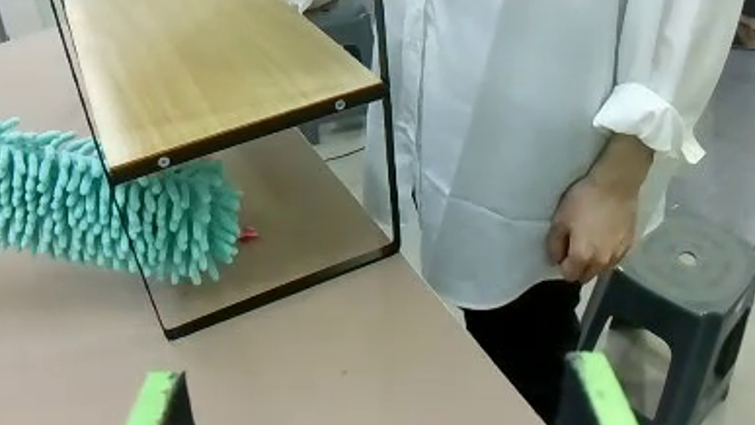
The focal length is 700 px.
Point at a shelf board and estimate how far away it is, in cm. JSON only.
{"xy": [198, 63], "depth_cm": 55.3}
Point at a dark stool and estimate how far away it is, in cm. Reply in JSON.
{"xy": [687, 281], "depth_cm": 110.9}
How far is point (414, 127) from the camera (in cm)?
74.5
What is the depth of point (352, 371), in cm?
48.8
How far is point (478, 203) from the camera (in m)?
0.709
